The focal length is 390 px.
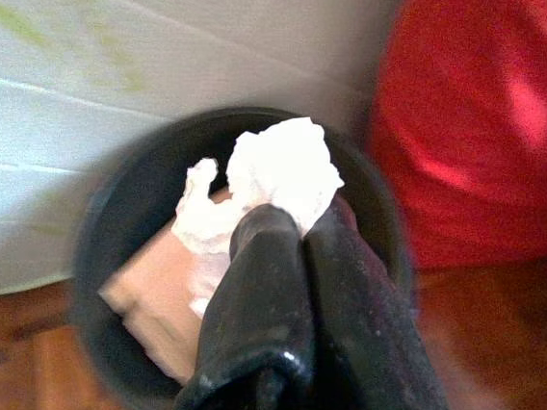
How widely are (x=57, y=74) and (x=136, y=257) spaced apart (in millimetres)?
177

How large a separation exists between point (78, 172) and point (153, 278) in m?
0.152

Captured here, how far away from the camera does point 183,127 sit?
14.95 inches

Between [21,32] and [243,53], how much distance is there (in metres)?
0.163

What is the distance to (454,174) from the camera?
0.374 metres

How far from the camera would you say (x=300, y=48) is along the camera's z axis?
356mm

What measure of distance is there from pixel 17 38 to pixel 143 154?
0.131m

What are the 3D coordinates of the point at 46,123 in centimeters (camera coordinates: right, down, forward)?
(-19.9, -7.2, 34.5)

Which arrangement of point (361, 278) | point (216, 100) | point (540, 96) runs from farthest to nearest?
point (216, 100)
point (540, 96)
point (361, 278)

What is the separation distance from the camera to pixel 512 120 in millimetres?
296

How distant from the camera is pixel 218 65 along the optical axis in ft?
1.130

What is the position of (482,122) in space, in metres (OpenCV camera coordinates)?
(0.173, -0.068, 0.313)

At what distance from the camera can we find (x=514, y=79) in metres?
0.266

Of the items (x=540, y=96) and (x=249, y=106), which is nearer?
(x=540, y=96)

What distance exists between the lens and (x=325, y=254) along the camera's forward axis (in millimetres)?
66

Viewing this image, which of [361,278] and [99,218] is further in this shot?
[99,218]

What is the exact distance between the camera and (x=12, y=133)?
13.55 inches
